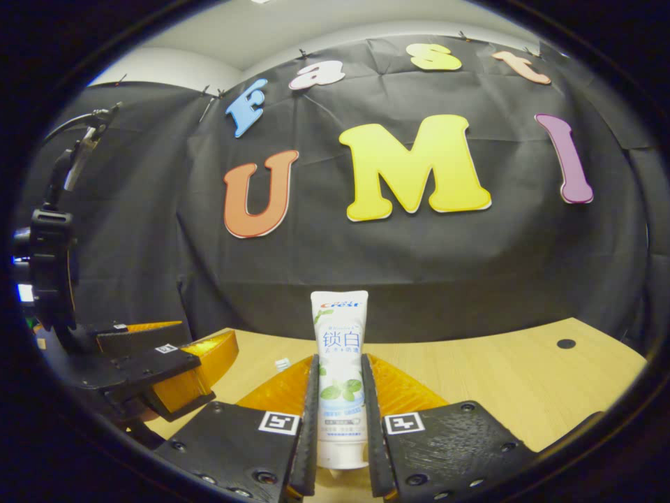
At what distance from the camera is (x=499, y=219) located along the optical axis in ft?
1.341

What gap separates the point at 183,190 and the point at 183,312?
25.07 inches

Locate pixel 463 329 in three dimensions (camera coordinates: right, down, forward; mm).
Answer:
(319, 220, 462)

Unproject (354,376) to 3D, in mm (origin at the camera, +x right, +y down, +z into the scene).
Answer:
(10, 77, 104)

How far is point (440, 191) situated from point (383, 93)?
430 mm

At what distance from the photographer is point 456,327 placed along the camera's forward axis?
0.468m

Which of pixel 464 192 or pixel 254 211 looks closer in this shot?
pixel 464 192

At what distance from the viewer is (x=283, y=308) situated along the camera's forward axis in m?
0.632

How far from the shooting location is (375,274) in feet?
1.763

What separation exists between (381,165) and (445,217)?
0.224 m

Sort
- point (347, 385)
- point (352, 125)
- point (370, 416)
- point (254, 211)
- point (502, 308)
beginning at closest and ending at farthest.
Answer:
point (370, 416) < point (347, 385) < point (502, 308) < point (352, 125) < point (254, 211)

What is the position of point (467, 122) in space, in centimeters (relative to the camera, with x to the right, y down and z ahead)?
(35.1, -40.1, 42.5)

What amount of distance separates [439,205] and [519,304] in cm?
35.4

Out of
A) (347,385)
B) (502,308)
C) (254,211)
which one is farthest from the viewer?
(254,211)

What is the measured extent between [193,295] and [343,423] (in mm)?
985

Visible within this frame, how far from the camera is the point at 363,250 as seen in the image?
0.552m

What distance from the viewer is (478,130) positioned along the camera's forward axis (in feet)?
1.356

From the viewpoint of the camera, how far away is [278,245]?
2.126 feet

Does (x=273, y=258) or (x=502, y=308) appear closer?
(x=502, y=308)

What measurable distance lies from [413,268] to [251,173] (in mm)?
644

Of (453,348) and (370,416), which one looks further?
(453,348)

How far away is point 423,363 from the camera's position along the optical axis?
394 mm

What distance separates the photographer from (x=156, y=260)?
73.9 centimetres
